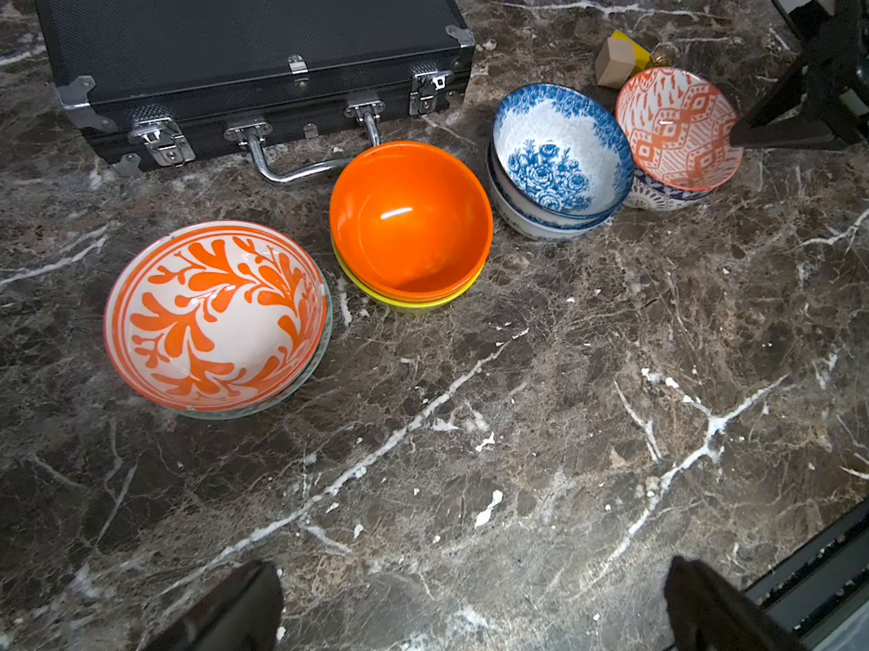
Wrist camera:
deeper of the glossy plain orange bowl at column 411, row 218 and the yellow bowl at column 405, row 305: The glossy plain orange bowl.
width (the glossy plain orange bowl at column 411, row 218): 4.4 in.
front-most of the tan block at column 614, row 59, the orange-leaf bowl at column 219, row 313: The orange-leaf bowl.
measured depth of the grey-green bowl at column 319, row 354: 9.4 in.
